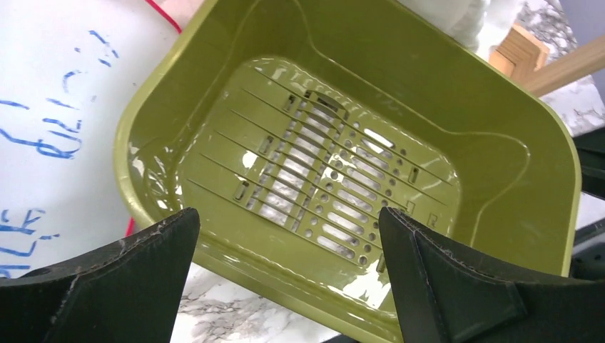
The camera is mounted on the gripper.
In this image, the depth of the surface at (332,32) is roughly 13 inches.
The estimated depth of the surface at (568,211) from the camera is 11 inches.
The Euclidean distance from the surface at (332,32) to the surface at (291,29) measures 2 inches.
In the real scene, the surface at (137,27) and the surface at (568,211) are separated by 18 inches, point to point.
